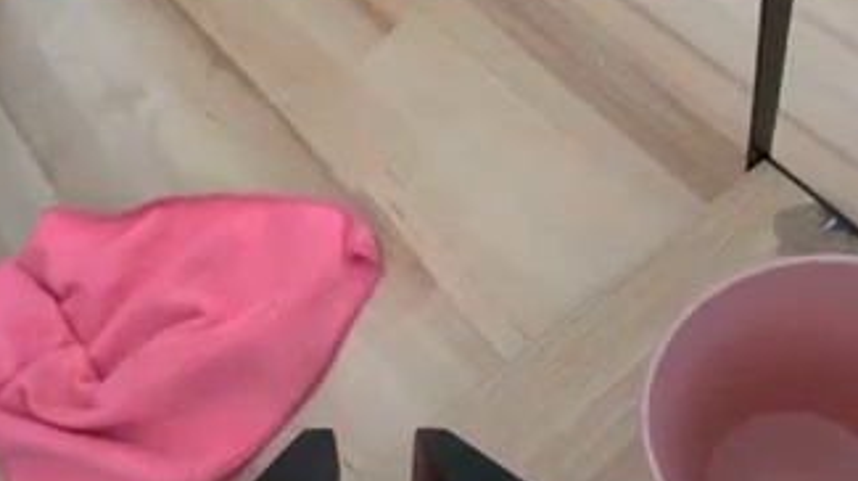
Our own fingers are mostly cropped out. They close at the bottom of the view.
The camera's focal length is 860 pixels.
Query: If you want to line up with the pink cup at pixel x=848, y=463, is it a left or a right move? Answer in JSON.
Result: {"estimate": "right"}
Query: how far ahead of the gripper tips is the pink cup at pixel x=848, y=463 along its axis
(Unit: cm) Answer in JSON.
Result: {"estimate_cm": 15.1}
